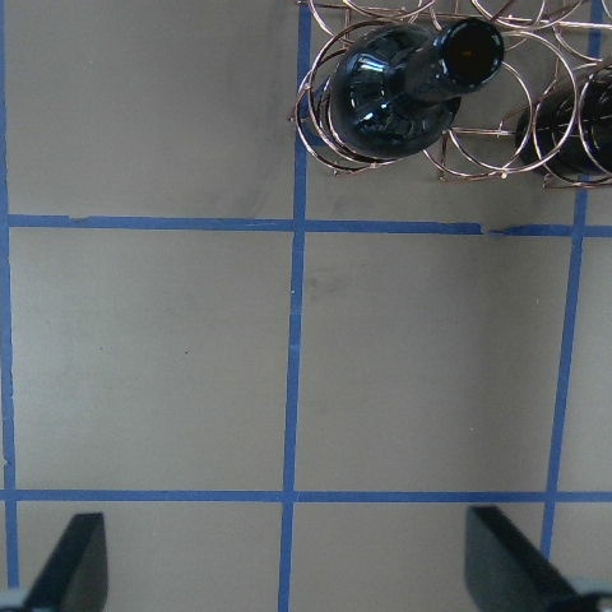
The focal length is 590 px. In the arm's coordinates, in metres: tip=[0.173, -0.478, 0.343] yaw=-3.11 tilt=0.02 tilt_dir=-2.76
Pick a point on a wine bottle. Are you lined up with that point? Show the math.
Wine bottle: at (400, 82)
Spot straight below the gripper: (245, 339)
Offset right in the image ≈ 0.071 m
Offset up in the image ≈ 0.155 m
Image right, in the arm's axes = (cos(yaw), sin(yaw)) = (cos(-3.11), sin(-3.11)) = (-1.000, -0.032)
Image up, in the arm's axes = (-sin(yaw), cos(yaw)) = (0.032, -1.000)
Move = offset right × image right + offset up × image up = 0.071 × (-1.000, -0.032) + 0.155 × (0.032, -1.000) = (-0.066, -0.157) m
Goal = tip + move = (0.173, -0.478) + (-0.066, -0.157) = (0.107, -0.635) m
Distance to move = √((-0.066)² + (-0.157)²) = 0.170 m
Lined up (within 0.02 m)? 0.170 ≥ 0.02, so no
